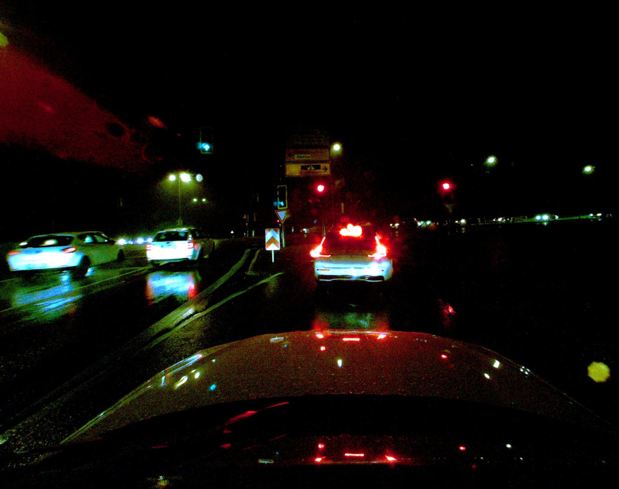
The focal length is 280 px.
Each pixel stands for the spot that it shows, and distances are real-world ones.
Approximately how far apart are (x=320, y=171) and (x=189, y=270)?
27.2 feet

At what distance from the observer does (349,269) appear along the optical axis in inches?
237

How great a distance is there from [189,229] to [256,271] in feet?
14.3

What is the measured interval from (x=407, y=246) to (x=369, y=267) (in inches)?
386

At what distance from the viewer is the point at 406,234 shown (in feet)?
82.0

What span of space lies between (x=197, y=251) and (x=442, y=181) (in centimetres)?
1415

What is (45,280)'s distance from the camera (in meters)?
7.60

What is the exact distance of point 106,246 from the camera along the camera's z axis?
38.0 feet

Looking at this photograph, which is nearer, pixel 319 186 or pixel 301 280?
pixel 301 280

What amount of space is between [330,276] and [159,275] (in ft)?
22.9

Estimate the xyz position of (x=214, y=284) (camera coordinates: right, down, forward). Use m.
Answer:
(-2.36, 0.98, 7.60)

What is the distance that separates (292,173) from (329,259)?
10.1 meters

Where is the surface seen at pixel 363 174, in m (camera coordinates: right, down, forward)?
(10.13, -12.76, 50.87)

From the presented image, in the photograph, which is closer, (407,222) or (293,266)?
(293,266)

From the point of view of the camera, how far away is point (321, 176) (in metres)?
17.5

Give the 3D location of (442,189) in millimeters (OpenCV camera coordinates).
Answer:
(8150, -3296, 16455)

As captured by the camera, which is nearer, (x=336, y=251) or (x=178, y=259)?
(x=336, y=251)

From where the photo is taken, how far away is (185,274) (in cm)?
1078

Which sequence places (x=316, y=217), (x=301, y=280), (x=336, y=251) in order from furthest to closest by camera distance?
1. (x=316, y=217)
2. (x=301, y=280)
3. (x=336, y=251)

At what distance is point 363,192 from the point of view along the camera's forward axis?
49729 millimetres

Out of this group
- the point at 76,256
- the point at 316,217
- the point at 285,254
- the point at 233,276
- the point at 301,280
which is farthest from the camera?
the point at 316,217

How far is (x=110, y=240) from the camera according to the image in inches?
462

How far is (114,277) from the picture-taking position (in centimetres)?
870
